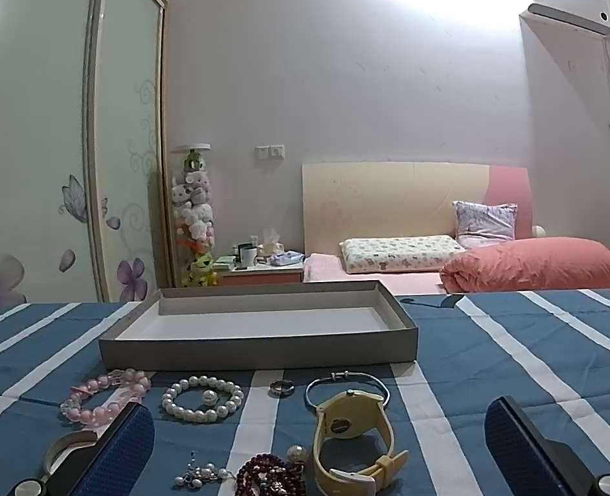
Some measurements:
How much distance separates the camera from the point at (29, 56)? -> 1.07 m
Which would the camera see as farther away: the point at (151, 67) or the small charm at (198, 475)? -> the point at (151, 67)
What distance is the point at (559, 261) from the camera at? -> 1.20 m
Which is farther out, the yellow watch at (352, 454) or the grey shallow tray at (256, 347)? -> the grey shallow tray
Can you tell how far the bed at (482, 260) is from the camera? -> 1.31 m
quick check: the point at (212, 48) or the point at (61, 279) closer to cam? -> the point at (61, 279)
